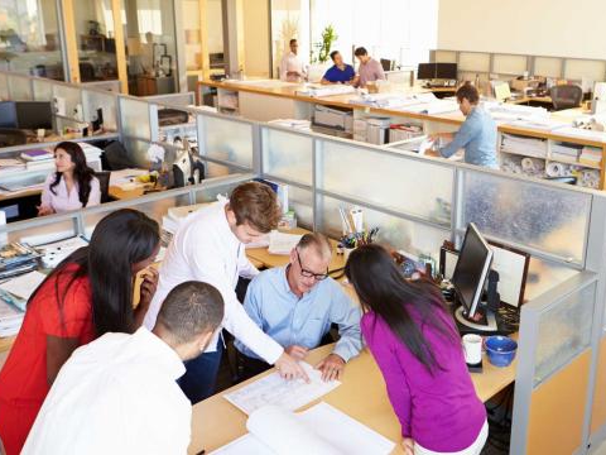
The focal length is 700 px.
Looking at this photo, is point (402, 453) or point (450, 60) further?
point (450, 60)

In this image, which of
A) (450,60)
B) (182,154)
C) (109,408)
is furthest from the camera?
(450,60)

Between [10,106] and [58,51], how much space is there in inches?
154

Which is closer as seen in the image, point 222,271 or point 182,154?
point 222,271

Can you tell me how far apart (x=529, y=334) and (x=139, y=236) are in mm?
1427

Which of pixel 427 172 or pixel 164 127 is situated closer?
pixel 427 172

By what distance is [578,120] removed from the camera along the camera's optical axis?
21.7ft

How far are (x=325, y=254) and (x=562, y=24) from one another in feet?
31.1

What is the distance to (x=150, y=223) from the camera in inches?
90.1

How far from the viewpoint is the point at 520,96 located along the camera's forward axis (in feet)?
34.2

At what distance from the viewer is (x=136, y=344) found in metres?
1.65

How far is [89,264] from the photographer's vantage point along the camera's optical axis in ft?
7.17

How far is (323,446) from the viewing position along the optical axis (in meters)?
2.05

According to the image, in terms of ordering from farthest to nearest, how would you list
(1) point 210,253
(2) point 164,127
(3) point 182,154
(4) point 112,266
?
(2) point 164,127, (3) point 182,154, (1) point 210,253, (4) point 112,266

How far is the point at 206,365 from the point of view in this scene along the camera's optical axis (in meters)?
2.97

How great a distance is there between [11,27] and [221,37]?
346cm

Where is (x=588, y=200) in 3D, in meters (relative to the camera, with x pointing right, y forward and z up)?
(1.16, 2.77, 0.11)

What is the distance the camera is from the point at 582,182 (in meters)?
6.29

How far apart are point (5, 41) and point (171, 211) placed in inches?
275

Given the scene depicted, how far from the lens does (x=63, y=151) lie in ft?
14.7

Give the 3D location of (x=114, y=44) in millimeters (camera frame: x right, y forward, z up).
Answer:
(-2856, 10909, 2774)

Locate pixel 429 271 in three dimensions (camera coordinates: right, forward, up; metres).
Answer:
(0.63, 3.45, -0.22)

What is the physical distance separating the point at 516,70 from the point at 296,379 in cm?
1013
